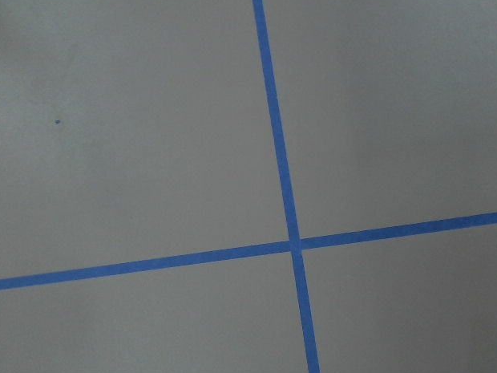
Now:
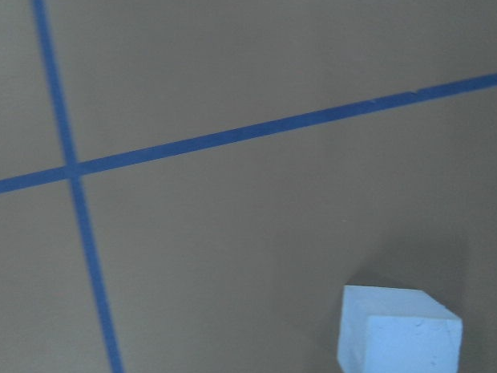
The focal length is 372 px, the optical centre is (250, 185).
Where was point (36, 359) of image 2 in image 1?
out of view
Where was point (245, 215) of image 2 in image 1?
[431, 308]
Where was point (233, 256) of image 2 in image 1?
[418, 344]
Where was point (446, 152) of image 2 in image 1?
out of view
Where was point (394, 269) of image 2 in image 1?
out of view
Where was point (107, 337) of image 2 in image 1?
out of view
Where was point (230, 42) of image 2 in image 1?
[428, 164]
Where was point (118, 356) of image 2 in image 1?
out of view
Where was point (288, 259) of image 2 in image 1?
[467, 353]
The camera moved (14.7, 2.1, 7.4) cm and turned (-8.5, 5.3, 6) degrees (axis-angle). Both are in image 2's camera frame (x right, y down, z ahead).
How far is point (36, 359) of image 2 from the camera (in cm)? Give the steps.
In image 1: out of view, so can't triangulate
Depth: about 30.3 cm
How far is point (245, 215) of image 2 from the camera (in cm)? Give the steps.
In image 1: (431, 308)
Lens distortion: small
Without the rotation = (431, 308) rotated by (8.5, -5.3, -6) degrees = (393, 230)
Shift in x = 393 - 245 = 148 px
Pixels from centre = 393 - 250 = 143 px
Depth = (focal length * move right - pixels from centre * move ahead) / shift = (372 * 14.7 - 143 * 7.4) / 148 = (5468.4 - 1058.2) / 148 = 4410.2 / 148 = 29.8 cm
